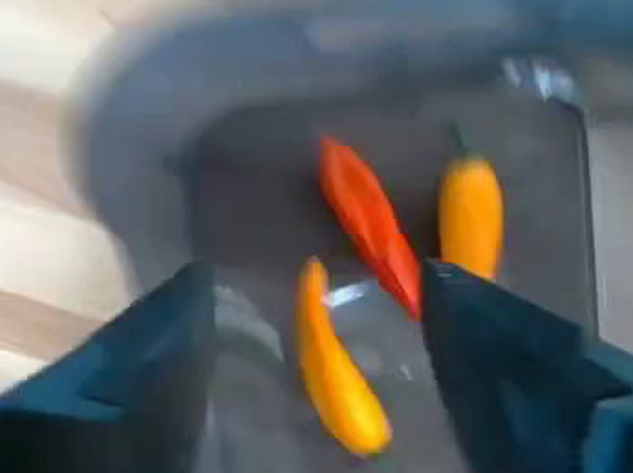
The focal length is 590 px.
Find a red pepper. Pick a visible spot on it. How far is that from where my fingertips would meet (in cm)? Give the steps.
Where the fingertips would meet: pixel (331, 283), depth ~ 10.9 cm
Red pepper: pixel (368, 229), depth ~ 16.7 cm
Ahead = object depth - fingertip depth = 16.7 - 10.9 = 5.8 cm
Right of the fingertips ~ 1.6 cm
Down from the fingertips ~ -0.6 cm
Distance = sqrt(ahead**2 + right**2 + down**2) = sqrt(5.8**2 + 1.6**2 + (-0.6)**2) = 6.0 cm
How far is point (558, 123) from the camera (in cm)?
17.6
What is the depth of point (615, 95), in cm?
17.6
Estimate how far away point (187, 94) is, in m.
0.168
